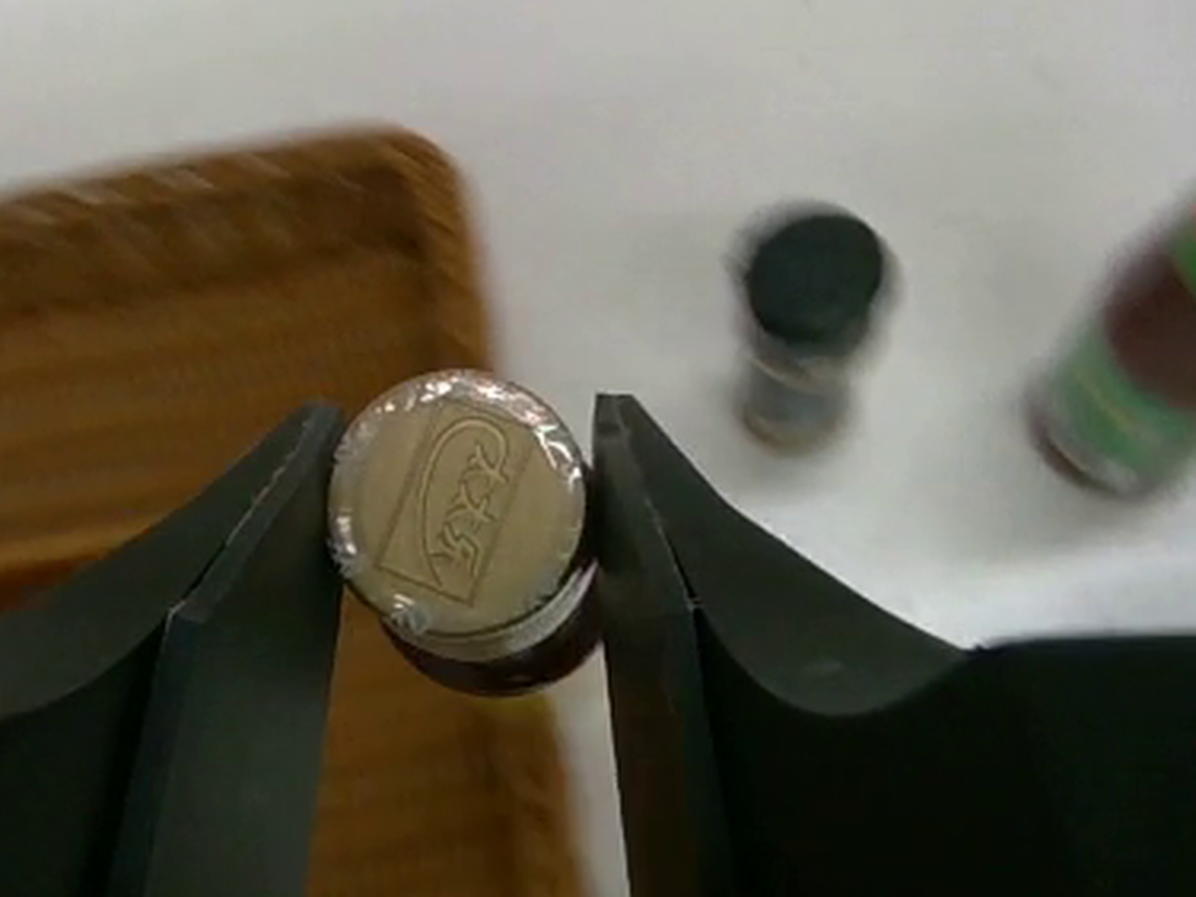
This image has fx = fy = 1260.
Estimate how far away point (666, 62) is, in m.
0.493
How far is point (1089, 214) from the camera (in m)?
0.440
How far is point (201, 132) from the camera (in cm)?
51.1
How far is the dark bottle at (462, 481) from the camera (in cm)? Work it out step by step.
Real span ≈ 3.5 cm
Edge pixels: (462, 370), (462, 688)
Apparent span = 688 − 370 = 318 px
Depth = focal length × real span ÷ apparent span = 1260 × 3.5 ÷ 318 = 13.9 cm
